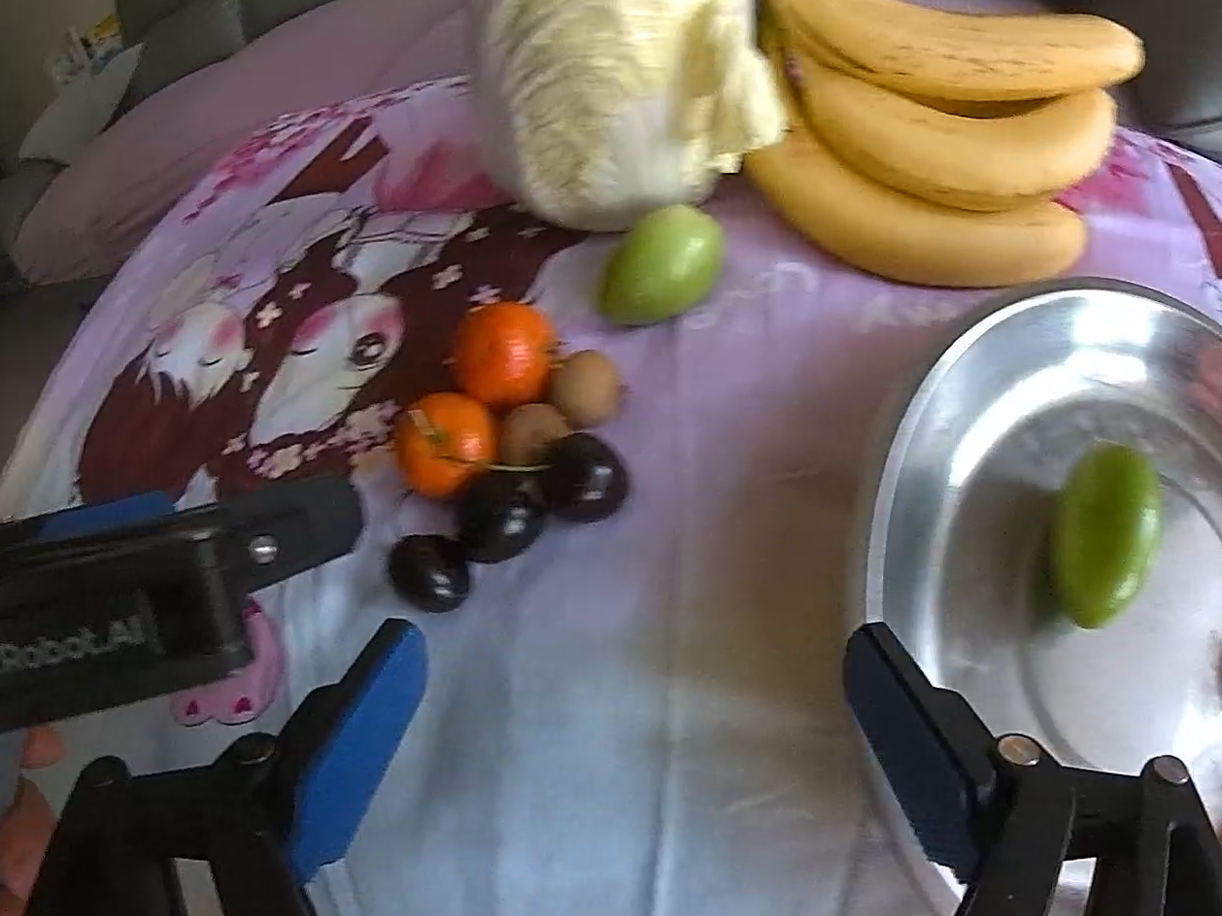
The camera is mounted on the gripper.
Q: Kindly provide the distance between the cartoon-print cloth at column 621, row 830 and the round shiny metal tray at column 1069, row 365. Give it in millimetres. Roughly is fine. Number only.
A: 215
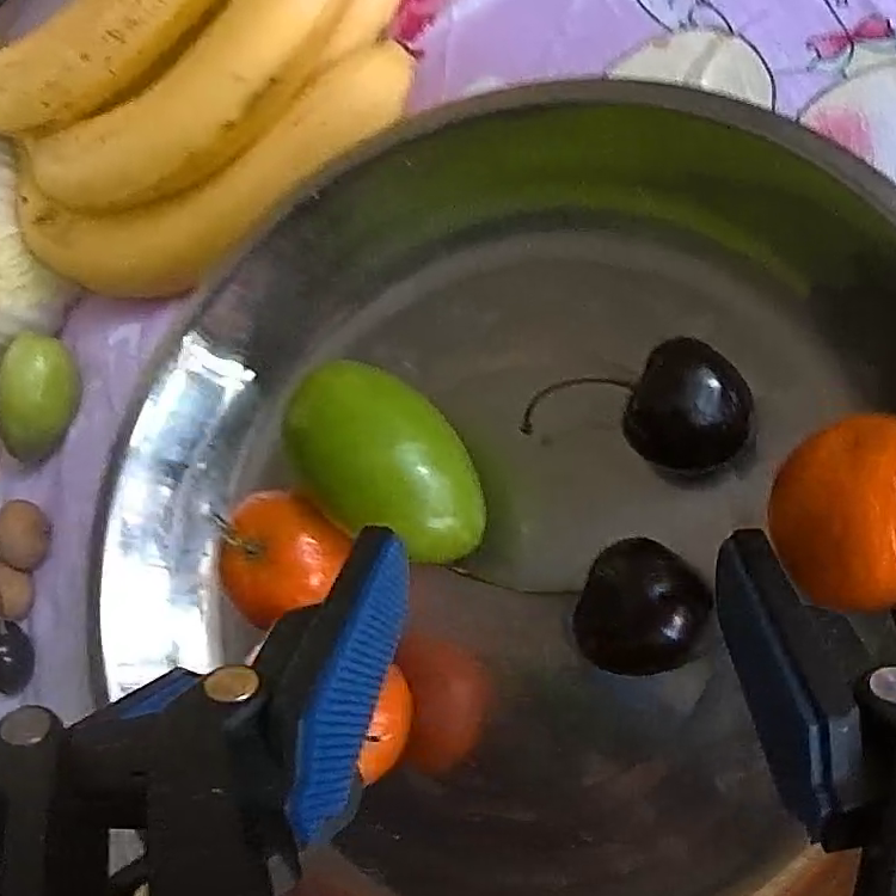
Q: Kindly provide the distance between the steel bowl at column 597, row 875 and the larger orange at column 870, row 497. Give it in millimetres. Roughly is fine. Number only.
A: 101
